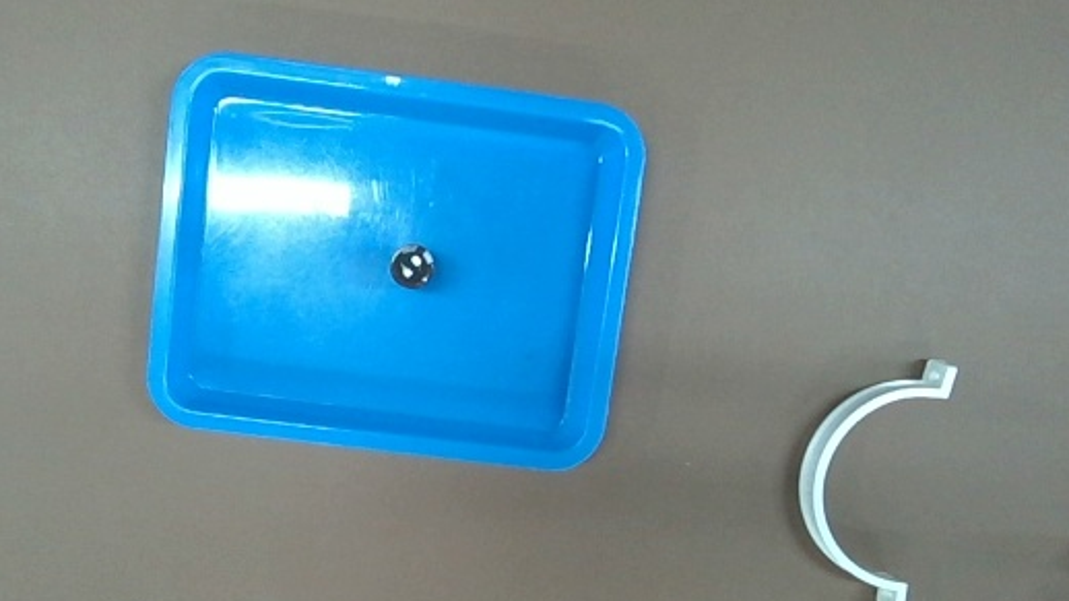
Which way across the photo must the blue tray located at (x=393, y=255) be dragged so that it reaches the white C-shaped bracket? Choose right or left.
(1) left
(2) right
(2)
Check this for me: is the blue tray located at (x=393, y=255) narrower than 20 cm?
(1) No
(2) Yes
(1)
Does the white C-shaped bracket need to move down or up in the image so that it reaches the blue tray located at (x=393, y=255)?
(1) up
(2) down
(1)
